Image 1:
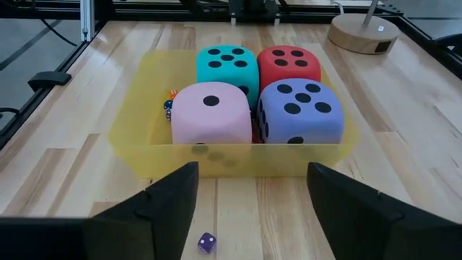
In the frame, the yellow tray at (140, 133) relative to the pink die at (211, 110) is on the left.
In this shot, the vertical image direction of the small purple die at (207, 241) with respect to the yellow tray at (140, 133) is down.
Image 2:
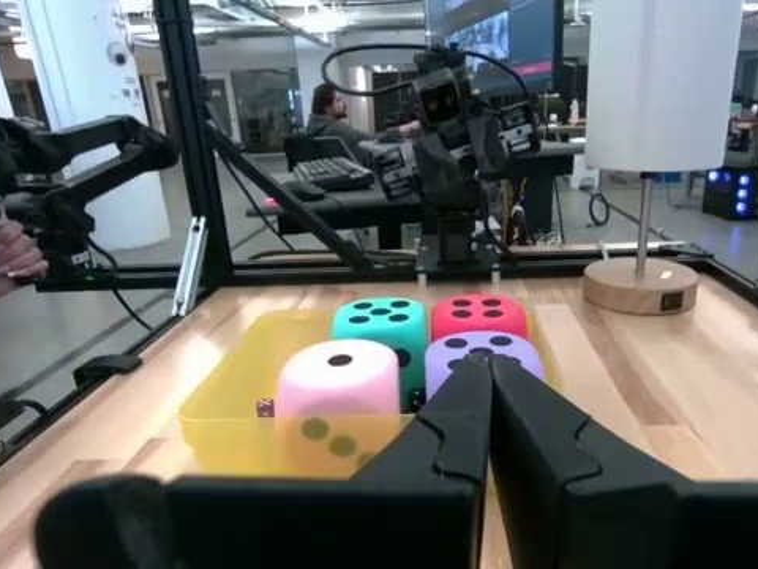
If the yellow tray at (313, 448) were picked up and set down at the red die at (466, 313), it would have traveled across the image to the right.
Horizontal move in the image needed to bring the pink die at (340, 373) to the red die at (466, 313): right.
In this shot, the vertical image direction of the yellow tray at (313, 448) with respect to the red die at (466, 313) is down.
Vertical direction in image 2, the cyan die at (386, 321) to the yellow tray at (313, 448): down.
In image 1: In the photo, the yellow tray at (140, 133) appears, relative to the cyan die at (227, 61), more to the left.
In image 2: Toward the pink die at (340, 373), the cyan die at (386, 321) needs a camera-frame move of 22 millimeters to the left, 29 millimeters down and 78 millimeters back.
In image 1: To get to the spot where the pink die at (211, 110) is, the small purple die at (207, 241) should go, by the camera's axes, 2 millimeters to the right, 121 millimeters up and 19 millimeters forward.
